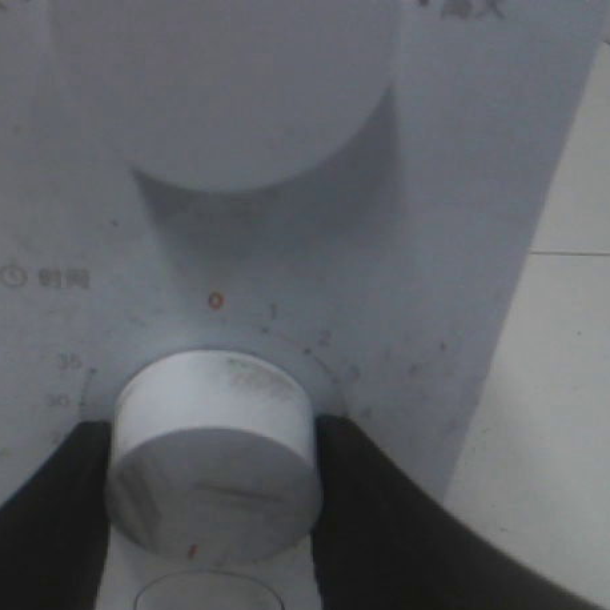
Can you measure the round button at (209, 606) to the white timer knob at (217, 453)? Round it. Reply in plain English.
About 3 inches.

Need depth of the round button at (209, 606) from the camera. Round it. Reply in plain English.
Estimated at 6 inches.

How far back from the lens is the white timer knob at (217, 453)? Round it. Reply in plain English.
It's about 4 inches away.

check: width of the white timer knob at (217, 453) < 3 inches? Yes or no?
yes

